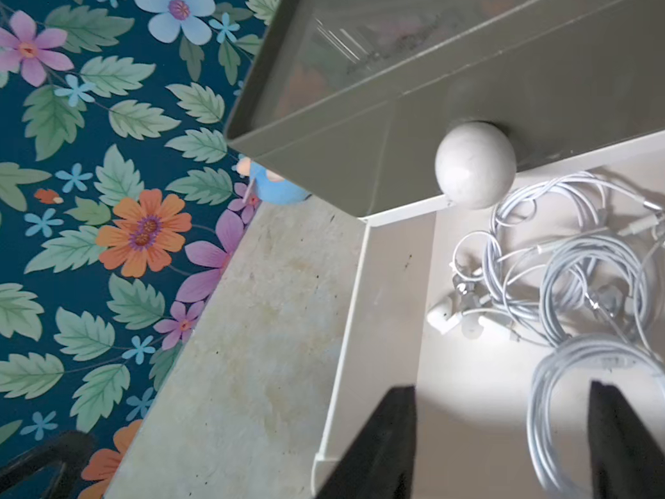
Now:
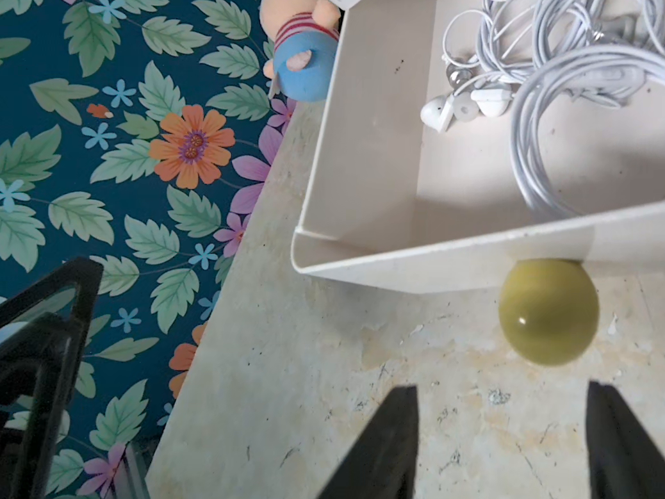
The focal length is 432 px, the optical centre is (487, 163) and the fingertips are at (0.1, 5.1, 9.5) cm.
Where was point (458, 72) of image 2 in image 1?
[464, 284]
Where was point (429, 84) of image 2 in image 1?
[431, 276]
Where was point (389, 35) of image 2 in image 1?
[402, 234]
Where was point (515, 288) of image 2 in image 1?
out of view
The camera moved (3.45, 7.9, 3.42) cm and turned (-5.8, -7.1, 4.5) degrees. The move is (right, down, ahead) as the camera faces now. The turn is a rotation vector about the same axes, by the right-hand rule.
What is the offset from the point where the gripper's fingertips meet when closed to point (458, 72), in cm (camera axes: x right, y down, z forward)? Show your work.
Match in image 1: (464, 284)
Lens distortion: small, but non-square pixels can throw off triangulation
Depth ≈ 21.3 cm
Right of the camera ≈ -1.5 cm
Down from the camera ≈ -4.2 cm
From the fingertips = (right, down, depth) - fingertips = (-1.5, -4.2, 21.3) - (0.1, 5.1, 9.5) = (-1.6, -9.3, 11.8) cm
Is that point where the fingertips would close? no
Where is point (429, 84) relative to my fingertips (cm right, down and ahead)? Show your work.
Match in image 1: (431, 276)
Lens distortion: small, but non-square pixels can throw off triangulation
Depth ≈ 23.1 cm
Right of the camera ≈ -3.1 cm
Down from the camera ≈ -4.0 cm
From the fingertips = (right, down, depth) - fingertips = (-3.1, -4.0, 23.1) - (0.1, 5.1, 9.5) = (-3.2, -9.1, 13.6) cm
Is that point where the fingertips would close? no
